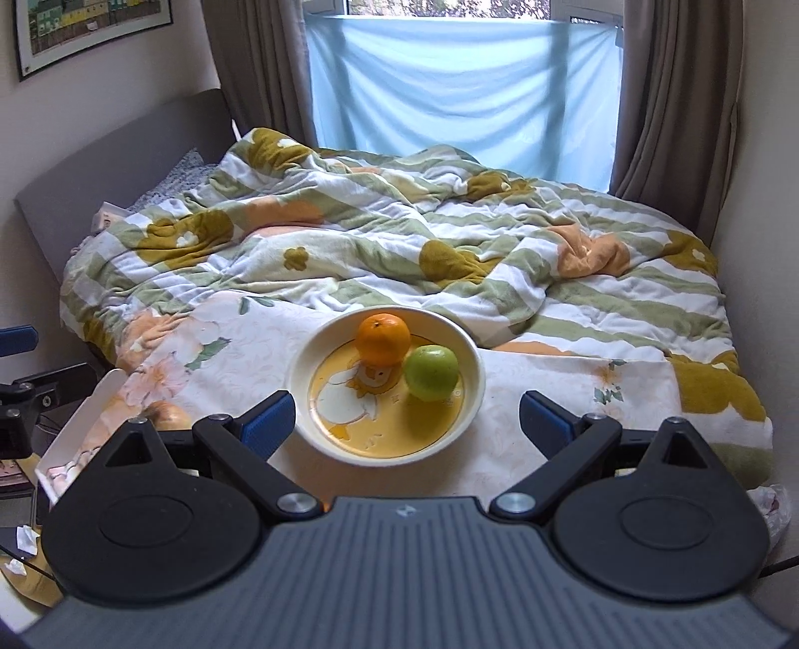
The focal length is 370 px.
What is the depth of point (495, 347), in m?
0.619
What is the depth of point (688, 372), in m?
0.466
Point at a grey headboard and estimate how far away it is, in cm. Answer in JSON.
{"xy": [126, 163], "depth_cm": 102.3}
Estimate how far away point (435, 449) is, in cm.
29.0
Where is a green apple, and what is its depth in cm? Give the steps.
Location: (431, 366)
Endpoints: (428, 345), (434, 400)
Size in pixels = sqrt((434 - 428)^2 + (400 - 345)^2) = 55 px
True size ≈ 5.2 cm
Distance = focal length * true size / size in pixels = 370 * 5.2 / 55 = 35.0 cm
